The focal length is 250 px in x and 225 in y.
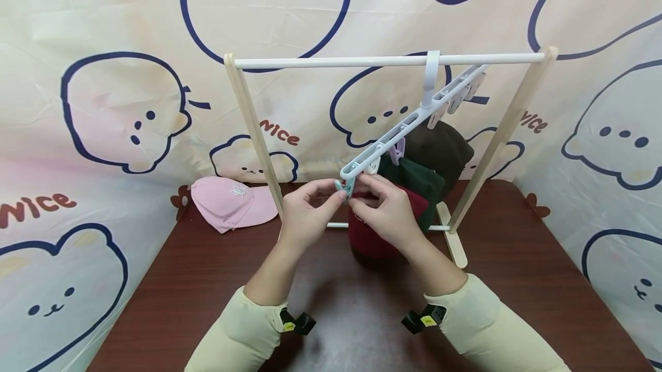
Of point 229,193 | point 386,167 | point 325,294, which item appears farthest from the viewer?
point 229,193

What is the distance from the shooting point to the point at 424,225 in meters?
0.490

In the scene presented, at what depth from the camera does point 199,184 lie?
632 mm

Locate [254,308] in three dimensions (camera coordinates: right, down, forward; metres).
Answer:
(-0.110, 0.181, 0.330)

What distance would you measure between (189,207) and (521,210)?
3.069 feet

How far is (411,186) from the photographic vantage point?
0.437 m

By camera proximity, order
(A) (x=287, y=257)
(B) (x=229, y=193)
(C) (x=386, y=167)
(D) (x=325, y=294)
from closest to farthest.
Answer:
(A) (x=287, y=257) → (C) (x=386, y=167) → (D) (x=325, y=294) → (B) (x=229, y=193)

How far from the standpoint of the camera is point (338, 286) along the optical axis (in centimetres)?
54.0

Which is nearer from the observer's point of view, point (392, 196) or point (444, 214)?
point (392, 196)

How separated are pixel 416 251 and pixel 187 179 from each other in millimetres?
650

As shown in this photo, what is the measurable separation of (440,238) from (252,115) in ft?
1.766

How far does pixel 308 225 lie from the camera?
336mm

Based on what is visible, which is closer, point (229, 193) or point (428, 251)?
point (428, 251)

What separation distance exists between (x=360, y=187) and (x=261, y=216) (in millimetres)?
377

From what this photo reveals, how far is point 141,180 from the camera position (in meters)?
0.553

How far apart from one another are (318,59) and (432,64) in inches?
8.84

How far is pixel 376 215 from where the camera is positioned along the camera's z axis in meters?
0.348

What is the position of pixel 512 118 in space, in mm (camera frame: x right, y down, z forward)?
(273, -119, 384)

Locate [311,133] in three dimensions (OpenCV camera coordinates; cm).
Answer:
(-6.2, -14.0, 58.9)

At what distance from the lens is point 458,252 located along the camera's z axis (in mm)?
579

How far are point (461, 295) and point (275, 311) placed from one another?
0.248 m

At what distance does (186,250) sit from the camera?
0.606m
